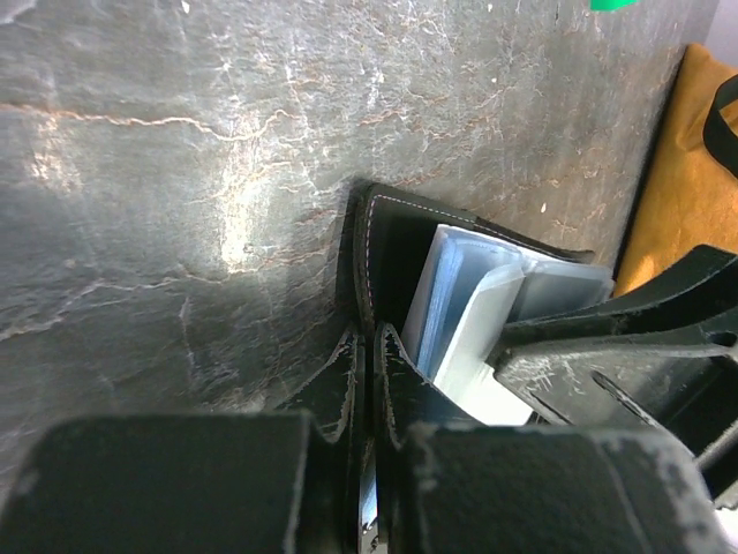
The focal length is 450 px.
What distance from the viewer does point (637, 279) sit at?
527 mm

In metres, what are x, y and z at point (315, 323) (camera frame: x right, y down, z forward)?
(-0.018, 0.014, 0.136)

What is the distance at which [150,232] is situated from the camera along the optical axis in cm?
8.8

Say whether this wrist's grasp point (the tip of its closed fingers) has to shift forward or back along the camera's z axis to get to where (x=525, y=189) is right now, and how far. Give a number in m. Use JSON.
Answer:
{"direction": "forward", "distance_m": 0.088}

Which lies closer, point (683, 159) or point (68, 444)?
point (68, 444)

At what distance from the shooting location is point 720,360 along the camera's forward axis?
0.543 ft

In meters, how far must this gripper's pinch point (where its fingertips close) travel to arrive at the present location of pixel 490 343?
0.049

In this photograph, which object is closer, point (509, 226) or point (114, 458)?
point (114, 458)

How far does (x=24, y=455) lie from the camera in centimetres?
8.3

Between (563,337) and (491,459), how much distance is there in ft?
0.523

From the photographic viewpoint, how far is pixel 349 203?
13.2 centimetres

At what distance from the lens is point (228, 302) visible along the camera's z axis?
109mm

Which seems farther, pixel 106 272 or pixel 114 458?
pixel 106 272

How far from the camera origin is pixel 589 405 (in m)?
0.166

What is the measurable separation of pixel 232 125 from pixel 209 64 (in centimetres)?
1.2

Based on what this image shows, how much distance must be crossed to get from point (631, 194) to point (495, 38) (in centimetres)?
38.9

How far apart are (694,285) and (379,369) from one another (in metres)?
0.156

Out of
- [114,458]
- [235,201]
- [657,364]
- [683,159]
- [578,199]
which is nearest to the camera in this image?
[114,458]

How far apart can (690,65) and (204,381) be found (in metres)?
0.574

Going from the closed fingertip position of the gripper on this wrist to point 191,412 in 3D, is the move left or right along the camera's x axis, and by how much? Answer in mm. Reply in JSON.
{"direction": "left", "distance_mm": 43}

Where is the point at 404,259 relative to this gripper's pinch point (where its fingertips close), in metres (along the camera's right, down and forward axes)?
(0.011, -0.026, 0.003)

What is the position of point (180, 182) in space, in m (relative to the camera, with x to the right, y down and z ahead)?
(-0.039, -0.019, 0.090)

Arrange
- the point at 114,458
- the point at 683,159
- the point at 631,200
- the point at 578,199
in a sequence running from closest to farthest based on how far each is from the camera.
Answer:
the point at 114,458 → the point at 578,199 → the point at 683,159 → the point at 631,200

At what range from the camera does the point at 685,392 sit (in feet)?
0.560

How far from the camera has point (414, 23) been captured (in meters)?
0.130

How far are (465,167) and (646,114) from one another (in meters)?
0.346

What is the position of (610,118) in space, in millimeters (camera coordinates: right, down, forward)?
(171, -117, 327)
